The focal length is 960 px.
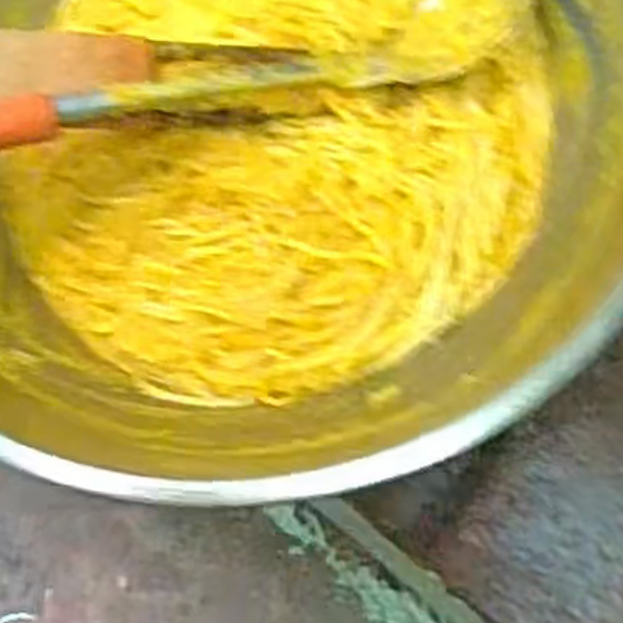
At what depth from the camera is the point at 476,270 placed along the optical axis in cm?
53.8

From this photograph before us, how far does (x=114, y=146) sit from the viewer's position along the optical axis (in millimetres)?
562

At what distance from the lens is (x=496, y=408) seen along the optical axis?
423 millimetres

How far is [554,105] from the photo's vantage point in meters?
0.55

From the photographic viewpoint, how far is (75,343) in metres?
0.55

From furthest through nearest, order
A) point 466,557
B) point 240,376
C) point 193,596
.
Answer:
1. point 193,596
2. point 466,557
3. point 240,376

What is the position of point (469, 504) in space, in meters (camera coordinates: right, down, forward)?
(0.096, 0.115, 0.593)

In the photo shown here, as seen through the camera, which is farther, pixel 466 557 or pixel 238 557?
pixel 238 557

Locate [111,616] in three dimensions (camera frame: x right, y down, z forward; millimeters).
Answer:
(-238, 359, 1187)

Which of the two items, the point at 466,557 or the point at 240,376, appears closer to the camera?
the point at 240,376

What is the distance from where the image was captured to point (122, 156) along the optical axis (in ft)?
1.84

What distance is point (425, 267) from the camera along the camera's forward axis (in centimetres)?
53.3

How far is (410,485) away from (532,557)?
0.272 ft

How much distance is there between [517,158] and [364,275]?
11.5cm

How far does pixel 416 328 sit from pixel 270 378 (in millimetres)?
85

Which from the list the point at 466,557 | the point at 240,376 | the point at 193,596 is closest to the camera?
the point at 240,376

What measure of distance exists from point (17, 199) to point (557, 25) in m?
0.34

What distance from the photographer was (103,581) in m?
1.19

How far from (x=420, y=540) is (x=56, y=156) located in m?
0.32

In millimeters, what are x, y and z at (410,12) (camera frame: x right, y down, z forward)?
(62, -188, 588)

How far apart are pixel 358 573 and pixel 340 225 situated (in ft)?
2.44

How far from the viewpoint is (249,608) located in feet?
3.88

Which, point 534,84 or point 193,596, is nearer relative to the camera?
point 534,84
